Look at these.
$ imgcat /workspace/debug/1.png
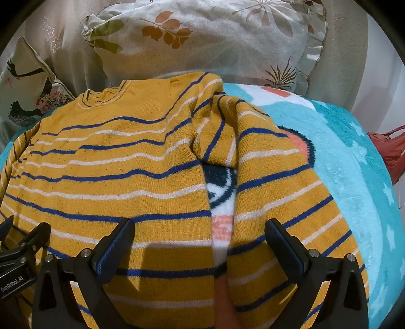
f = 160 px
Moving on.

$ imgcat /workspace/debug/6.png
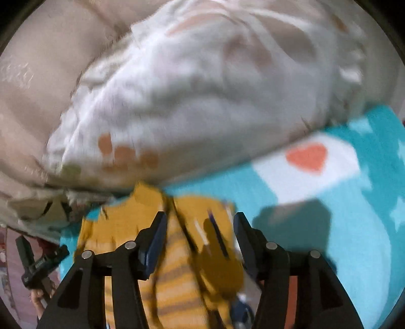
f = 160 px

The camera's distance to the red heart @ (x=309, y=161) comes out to 15.3 centimetres.
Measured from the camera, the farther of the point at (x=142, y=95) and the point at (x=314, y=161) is the point at (x=314, y=161).
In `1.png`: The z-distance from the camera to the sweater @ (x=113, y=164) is 12.4 centimetres.
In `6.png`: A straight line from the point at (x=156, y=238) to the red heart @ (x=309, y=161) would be 17.9 centimetres long.
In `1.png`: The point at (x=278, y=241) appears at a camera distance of 6.9 centimetres.
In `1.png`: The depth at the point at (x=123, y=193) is 10.5 centimetres.
